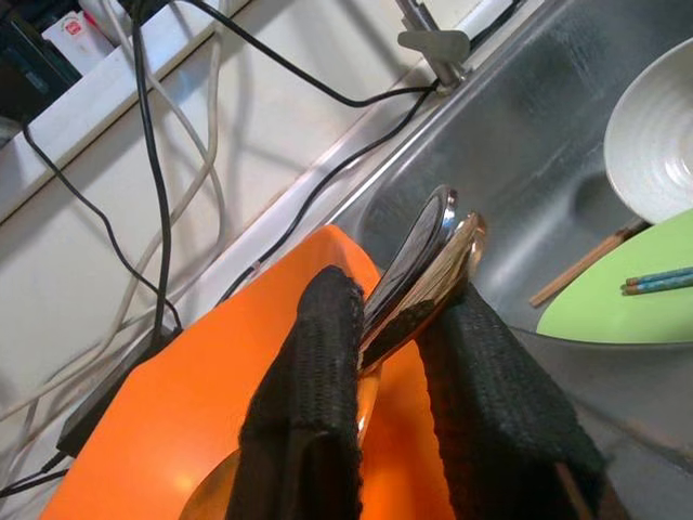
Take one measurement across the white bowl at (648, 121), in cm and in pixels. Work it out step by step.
Actual span: about 12.9 cm
Opposite edges: (648, 67), (648, 220)
Apparent span = 220 - 67 = 153 px
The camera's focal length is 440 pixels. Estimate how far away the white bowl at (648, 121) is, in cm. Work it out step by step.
Distance from the camera = focal length * actual span / apparent span = 440 * 12.9 / 153 = 37.1 cm
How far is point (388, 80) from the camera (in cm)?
50.7
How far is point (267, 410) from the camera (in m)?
0.06
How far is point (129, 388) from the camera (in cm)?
24.7
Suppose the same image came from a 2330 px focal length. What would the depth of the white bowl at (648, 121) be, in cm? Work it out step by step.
Distance from the camera = focal length * actual span / apparent span = 2330 * 12.9 / 153 = 196.5 cm
